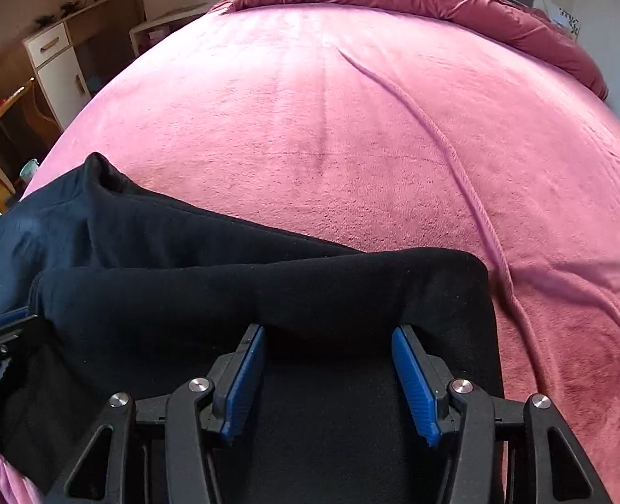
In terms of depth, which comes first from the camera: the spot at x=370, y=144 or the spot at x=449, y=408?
the spot at x=449, y=408
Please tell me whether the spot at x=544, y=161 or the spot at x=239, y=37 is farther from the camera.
the spot at x=239, y=37
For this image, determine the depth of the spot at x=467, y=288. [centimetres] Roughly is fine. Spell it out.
eleven centimetres
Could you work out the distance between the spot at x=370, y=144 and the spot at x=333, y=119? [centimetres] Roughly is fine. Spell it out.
five centimetres
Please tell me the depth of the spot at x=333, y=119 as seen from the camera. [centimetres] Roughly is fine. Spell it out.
twenty-two centimetres
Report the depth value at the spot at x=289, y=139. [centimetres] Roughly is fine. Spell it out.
twenty-one centimetres
